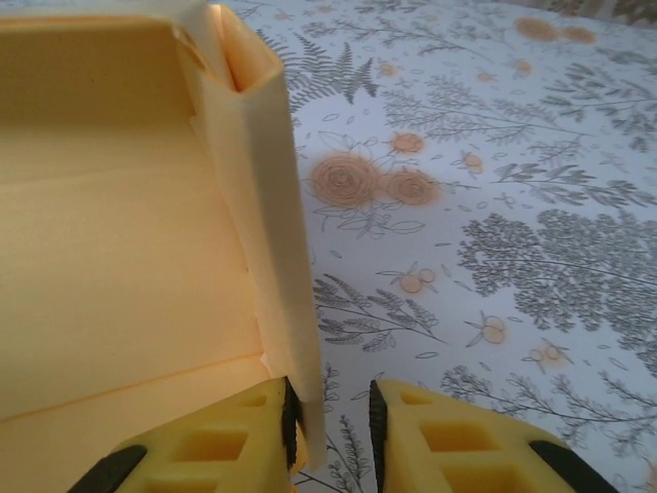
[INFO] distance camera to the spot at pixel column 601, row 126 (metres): 0.298
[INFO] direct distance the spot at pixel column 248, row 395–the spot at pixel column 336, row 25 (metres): 0.342
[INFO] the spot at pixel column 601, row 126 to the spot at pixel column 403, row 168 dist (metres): 0.166
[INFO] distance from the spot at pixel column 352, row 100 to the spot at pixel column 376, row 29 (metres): 0.100
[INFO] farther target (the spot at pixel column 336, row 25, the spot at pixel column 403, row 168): spot at pixel column 336, row 25
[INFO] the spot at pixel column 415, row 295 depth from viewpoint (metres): 0.210
